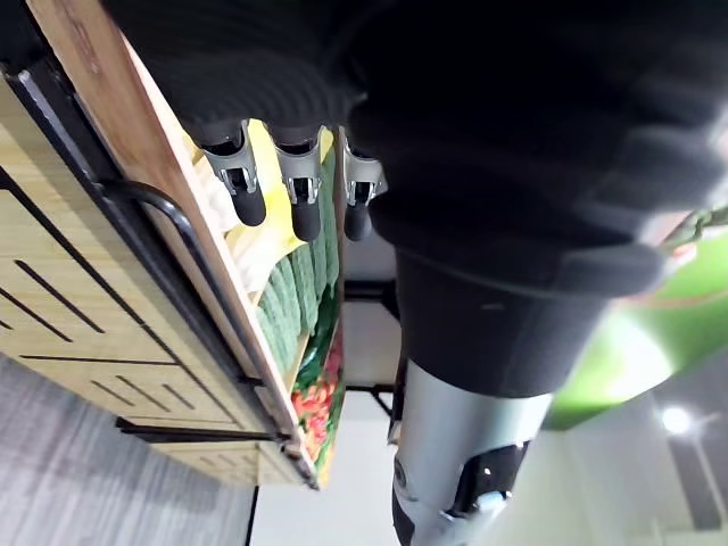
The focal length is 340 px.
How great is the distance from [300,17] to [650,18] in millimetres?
45

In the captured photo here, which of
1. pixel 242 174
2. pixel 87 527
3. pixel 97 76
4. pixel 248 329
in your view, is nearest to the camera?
pixel 242 174

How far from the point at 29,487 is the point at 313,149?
1213mm

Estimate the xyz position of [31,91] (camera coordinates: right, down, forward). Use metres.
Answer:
(-0.266, -0.150, 0.262)

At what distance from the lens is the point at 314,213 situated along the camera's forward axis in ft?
0.64

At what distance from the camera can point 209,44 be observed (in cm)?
6.5

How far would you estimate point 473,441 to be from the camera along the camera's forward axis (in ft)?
0.24

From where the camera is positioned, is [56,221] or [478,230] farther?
[56,221]

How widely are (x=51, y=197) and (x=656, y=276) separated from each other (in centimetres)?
49.8

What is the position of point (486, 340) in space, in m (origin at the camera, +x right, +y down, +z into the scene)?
(0.020, 0.010, 0.061)

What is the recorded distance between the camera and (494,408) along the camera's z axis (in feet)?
0.22

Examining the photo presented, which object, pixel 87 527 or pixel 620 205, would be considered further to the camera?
pixel 87 527

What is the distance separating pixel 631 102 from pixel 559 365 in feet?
0.14

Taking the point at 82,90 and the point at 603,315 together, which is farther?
the point at 82,90

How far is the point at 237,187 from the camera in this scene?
0.528 feet

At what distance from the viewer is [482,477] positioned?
8.1cm

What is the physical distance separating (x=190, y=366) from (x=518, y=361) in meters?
0.80

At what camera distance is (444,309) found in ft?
0.20

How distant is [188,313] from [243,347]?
127mm

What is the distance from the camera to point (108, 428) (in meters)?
1.08

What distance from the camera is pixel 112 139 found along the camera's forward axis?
1.007ft

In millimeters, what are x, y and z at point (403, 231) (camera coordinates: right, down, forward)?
(5, -9, 61)

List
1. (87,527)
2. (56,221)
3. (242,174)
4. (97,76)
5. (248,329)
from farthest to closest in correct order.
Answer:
(87,527) → (248,329) → (56,221) → (97,76) → (242,174)
